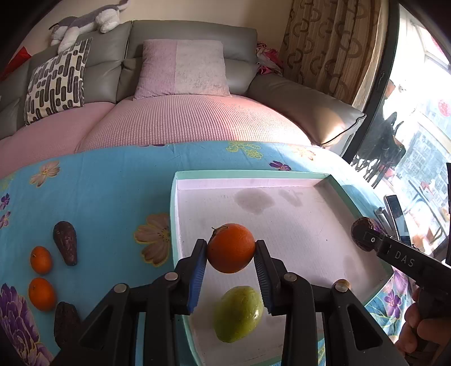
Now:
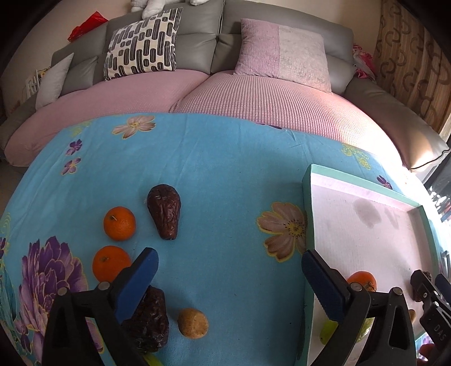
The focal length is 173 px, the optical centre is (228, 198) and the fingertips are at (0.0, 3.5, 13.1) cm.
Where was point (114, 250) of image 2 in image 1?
[39, 280]
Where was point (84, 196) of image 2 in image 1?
[17, 244]
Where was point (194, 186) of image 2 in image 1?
[87, 217]
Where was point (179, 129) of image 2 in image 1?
[77, 169]
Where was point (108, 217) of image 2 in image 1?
[31, 256]
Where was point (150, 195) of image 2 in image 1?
[54, 232]
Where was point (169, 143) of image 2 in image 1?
[69, 184]
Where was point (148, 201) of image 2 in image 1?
[54, 237]
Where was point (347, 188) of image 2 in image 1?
[225, 183]
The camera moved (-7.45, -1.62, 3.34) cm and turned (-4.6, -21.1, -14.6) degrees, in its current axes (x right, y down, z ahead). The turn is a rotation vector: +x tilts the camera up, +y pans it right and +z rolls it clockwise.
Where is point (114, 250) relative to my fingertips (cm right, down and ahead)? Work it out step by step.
In image 1: (39, 280)
Lens distortion: too large to triangulate
Estimated depth: about 12.1 cm
Right of the camera: about -9.8 cm
Down from the camera: about 4.4 cm
Offset = (right, down, depth) - fingertips = (-9.8, 4.4, 12.1) - (0.0, 3.5, 13.1) = (-9.8, 0.9, -1.0) cm
Would closing now pinch that exact spot? no
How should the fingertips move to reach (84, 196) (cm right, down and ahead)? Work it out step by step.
In image 1: (17, 244)
Lens distortion: too large to triangulate
Estimated depth: about 17.2 cm
Right of the camera: about -19.3 cm
Down from the camera: about -0.3 cm
Offset = (right, down, depth) - fingertips = (-19.3, -0.3, 17.2) - (0.0, 3.5, 13.1) = (-19.3, -3.8, 4.1) cm
Would closing now pinch that exact spot? no
